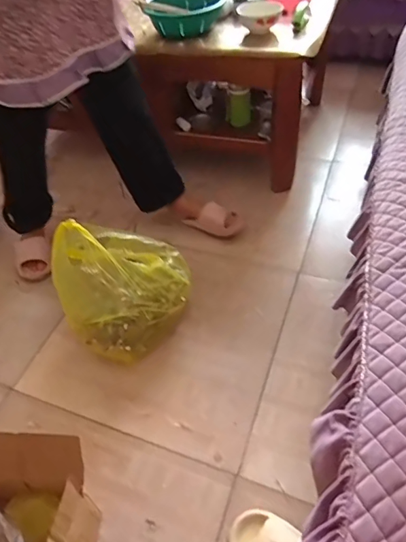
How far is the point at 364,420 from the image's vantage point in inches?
24.13

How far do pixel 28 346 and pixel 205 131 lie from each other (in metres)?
0.952

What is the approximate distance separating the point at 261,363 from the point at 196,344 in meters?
0.176

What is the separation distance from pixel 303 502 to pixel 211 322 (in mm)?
470

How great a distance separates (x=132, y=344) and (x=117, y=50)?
0.730 meters

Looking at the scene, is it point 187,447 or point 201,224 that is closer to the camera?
point 187,447

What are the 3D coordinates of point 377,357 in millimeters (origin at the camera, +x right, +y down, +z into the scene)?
(249, 122, 667)

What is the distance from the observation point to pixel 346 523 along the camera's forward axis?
0.553 meters

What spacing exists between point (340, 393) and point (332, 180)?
42.62 inches

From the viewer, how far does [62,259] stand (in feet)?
3.383

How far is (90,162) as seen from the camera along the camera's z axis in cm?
176.3

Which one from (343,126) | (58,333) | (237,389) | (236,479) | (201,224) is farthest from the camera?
(343,126)

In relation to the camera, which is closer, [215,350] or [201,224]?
[215,350]

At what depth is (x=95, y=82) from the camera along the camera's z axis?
113.1 cm

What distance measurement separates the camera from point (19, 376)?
116.5cm

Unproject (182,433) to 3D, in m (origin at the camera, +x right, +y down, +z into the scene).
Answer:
(-0.047, 0.365, 1.049)

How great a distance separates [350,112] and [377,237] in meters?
1.227

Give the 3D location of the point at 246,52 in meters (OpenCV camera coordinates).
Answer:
(0.126, -0.627, 1.254)

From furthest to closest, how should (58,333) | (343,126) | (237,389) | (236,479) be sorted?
(343,126), (58,333), (237,389), (236,479)

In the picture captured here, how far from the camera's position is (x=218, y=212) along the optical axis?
145.7 cm

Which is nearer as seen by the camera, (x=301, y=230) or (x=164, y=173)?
(x=164, y=173)

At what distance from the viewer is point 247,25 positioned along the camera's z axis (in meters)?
1.325

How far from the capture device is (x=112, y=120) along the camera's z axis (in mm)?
1208
